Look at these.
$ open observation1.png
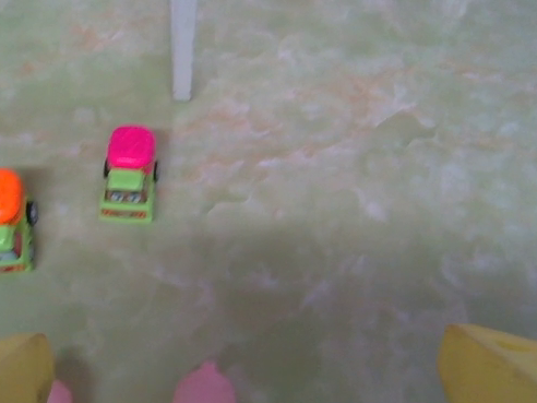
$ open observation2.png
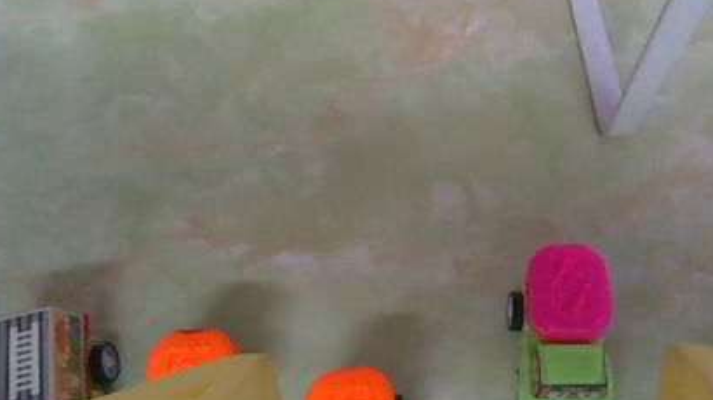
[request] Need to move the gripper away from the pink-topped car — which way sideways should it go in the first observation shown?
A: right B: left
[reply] A: right
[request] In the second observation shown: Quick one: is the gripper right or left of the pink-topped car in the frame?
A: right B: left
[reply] B: left
